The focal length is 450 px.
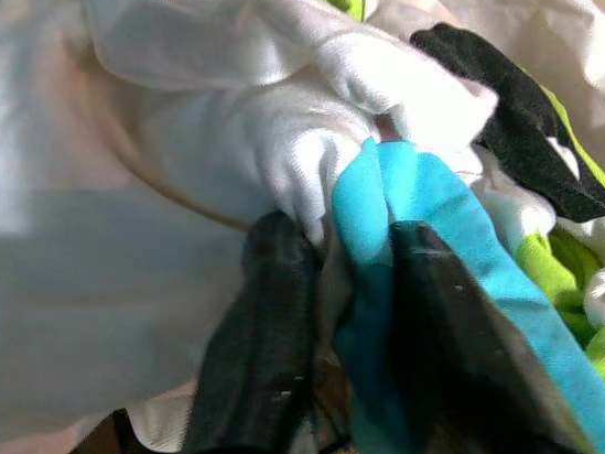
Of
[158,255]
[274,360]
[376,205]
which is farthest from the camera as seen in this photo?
[158,255]

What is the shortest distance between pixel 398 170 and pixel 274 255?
3.6 centimetres

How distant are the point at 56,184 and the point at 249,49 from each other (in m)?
0.068

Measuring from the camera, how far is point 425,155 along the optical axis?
0.335ft

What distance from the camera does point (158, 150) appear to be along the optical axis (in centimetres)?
11.7

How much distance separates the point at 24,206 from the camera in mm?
124

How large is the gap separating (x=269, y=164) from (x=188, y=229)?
0.038 m

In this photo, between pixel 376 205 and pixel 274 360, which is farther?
pixel 376 205

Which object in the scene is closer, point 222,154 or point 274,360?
point 274,360

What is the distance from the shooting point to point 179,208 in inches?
4.48

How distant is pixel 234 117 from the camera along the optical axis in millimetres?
96

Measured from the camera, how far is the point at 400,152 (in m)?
0.095

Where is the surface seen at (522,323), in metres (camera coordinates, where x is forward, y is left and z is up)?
(0.097, -0.048, -0.021)

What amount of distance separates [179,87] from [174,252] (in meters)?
0.042

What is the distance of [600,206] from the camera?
136 mm

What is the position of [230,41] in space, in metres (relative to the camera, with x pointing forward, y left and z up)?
(0.100, 0.016, 0.042)

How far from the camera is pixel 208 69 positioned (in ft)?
0.337

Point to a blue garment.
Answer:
(443, 236)
